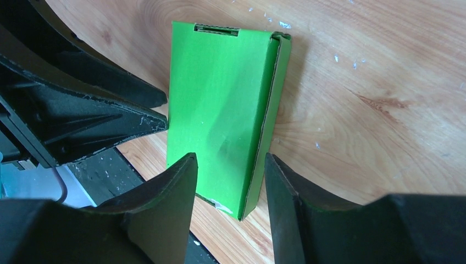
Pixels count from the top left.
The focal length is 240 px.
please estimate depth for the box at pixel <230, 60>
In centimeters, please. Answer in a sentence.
From where the picture was taken, the box at pixel <230, 60> is about 14.2 cm away.
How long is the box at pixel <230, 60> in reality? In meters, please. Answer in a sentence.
At full length, the box at pixel <230, 60> measures close to 0.124 m.
